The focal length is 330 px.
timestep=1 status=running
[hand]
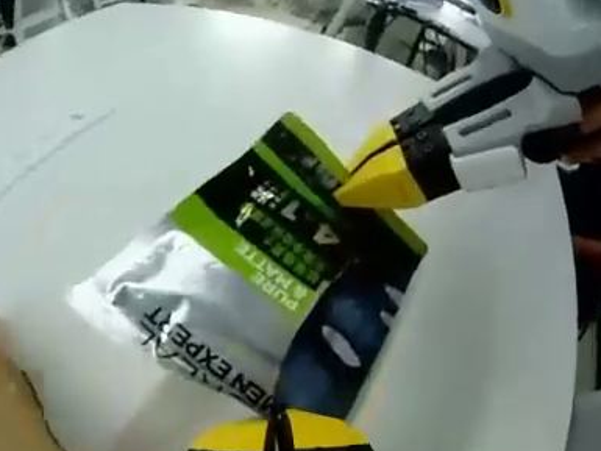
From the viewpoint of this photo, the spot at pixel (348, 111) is 38.9 centimetres away.
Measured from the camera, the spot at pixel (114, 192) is 24.6 centimetres away.
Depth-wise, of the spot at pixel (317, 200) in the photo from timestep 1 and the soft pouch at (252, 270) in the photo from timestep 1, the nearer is the soft pouch at (252, 270) in the photo from timestep 1.
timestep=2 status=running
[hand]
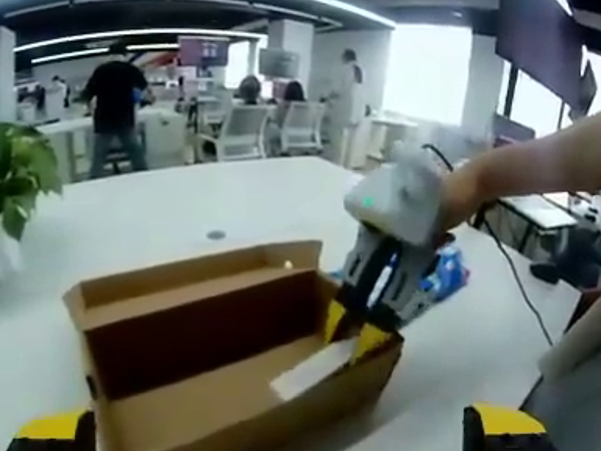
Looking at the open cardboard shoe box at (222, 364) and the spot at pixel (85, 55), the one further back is the spot at pixel (85, 55).
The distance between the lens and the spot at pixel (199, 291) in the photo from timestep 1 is 12.6 centimetres.
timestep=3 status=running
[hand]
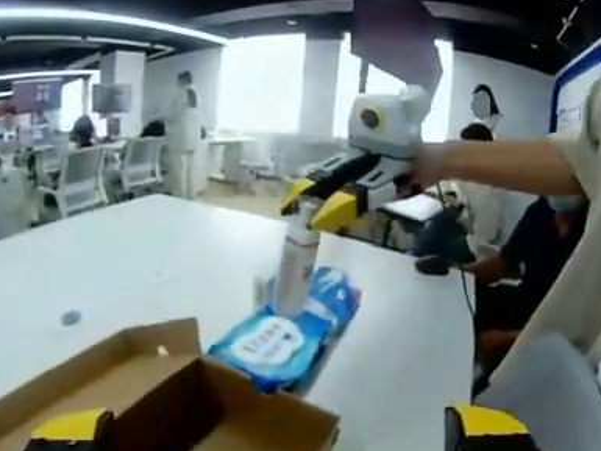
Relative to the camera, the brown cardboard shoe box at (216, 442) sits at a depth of 28.3 centimetres.
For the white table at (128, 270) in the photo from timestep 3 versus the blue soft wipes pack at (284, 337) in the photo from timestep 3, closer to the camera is the blue soft wipes pack.
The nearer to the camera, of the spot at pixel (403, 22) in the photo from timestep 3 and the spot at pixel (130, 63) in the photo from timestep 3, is the spot at pixel (403, 22) in the photo from timestep 3.
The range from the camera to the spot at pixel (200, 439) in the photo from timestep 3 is 28.2 centimetres.
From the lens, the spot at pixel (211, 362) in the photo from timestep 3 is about 29.0 centimetres away.
